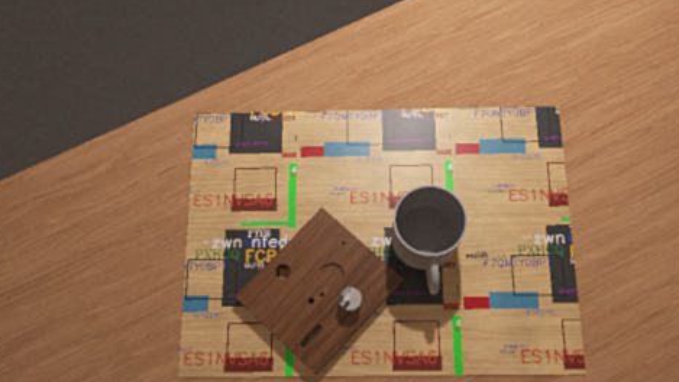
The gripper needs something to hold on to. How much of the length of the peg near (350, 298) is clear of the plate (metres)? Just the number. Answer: 0.02
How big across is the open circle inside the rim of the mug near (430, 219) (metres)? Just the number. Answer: 0.08
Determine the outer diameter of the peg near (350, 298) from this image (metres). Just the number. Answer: 0.03
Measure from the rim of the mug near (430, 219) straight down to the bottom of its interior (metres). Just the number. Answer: 0.08
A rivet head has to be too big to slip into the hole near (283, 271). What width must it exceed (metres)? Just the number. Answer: 0.02
